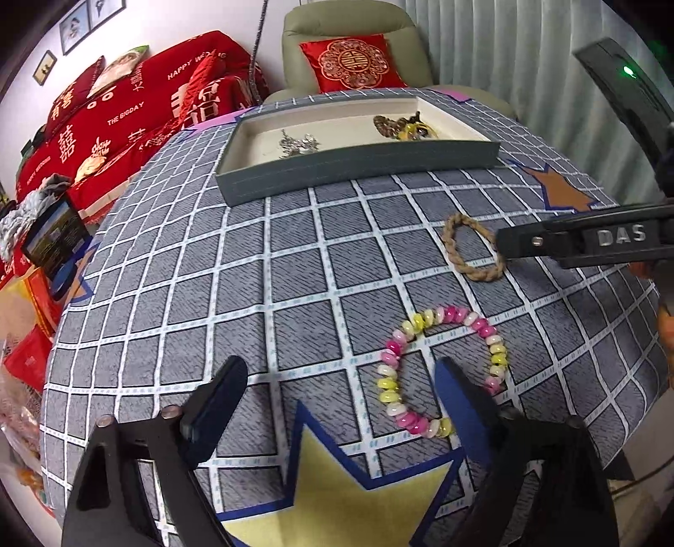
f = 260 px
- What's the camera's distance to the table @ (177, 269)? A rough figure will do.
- The range from the camera to the table @ (177, 269) is 178 mm.
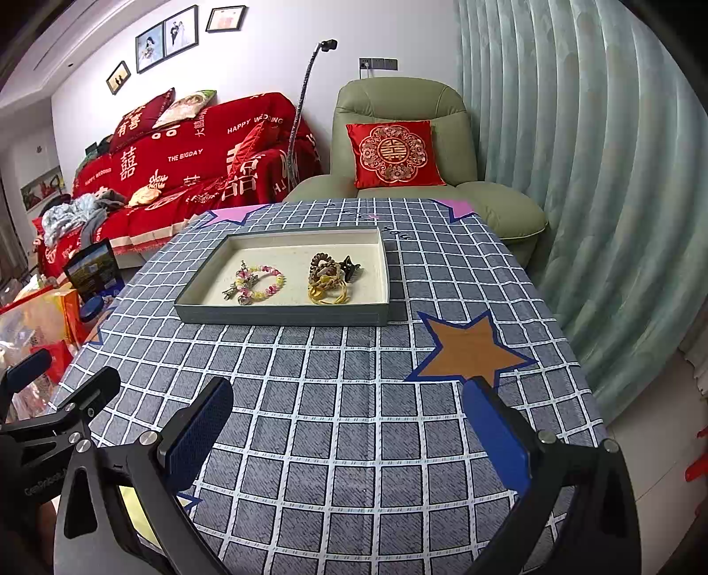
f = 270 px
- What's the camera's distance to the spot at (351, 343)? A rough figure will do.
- The range from the camera to the spot at (351, 343) is 308 mm.
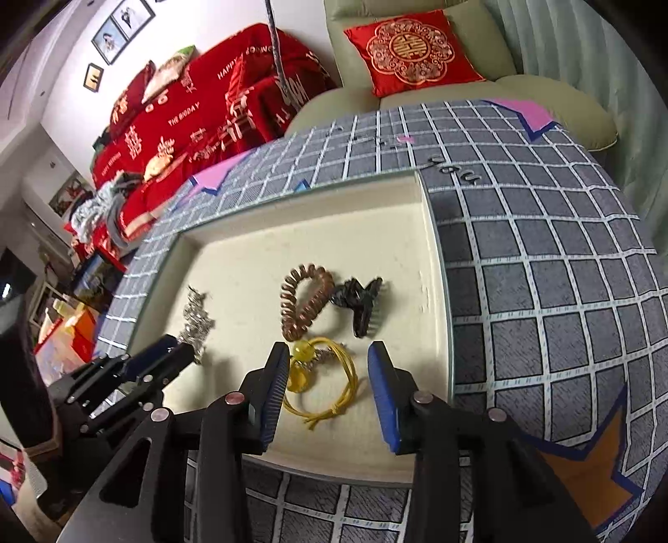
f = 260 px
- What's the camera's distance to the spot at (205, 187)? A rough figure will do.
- The range from the camera to the spot at (205, 187) is 435 mm.
